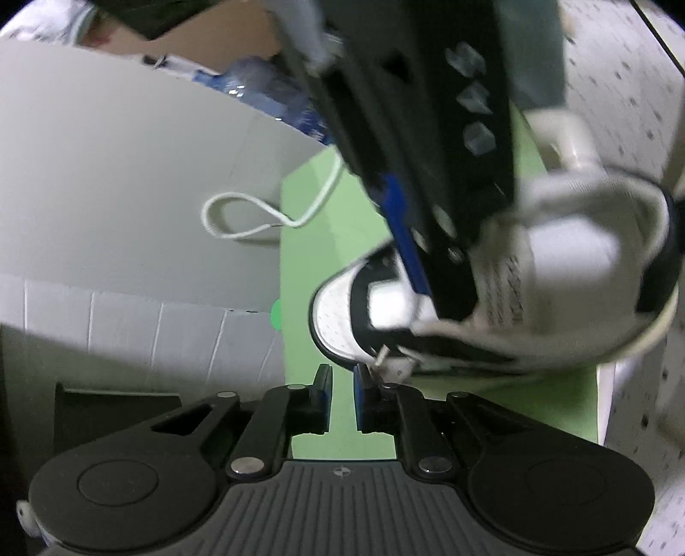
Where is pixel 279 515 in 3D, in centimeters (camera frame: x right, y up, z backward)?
(-1.1, -3.6, -4.3)

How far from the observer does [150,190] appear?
1.036 feet

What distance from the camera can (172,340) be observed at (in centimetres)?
42.0

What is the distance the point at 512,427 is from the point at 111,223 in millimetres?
415

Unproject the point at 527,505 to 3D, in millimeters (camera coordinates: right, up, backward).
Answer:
(32, -36, -40)

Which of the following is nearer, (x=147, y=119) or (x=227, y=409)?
(x=227, y=409)

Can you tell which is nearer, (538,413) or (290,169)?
(538,413)

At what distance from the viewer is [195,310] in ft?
1.396

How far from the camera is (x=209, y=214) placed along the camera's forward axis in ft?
1.247

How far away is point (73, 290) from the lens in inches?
11.58

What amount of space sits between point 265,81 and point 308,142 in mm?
467

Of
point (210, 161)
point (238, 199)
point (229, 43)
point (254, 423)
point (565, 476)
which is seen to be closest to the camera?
point (565, 476)

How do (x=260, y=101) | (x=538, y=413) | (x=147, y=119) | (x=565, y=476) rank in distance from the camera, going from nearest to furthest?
(x=565, y=476) → (x=538, y=413) → (x=147, y=119) → (x=260, y=101)

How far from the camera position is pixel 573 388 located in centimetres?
16.3

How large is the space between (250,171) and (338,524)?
1.383 ft

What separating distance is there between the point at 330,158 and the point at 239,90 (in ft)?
1.782

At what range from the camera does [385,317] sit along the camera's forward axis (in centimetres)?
17.1

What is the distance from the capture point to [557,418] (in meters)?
0.166

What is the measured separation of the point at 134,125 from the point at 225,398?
1.148ft

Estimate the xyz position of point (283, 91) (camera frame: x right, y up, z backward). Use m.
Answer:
(-0.165, 0.562, -0.723)

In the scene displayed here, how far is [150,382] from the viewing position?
16.45 inches

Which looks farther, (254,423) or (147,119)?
(147,119)

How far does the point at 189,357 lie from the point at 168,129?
33.2 cm
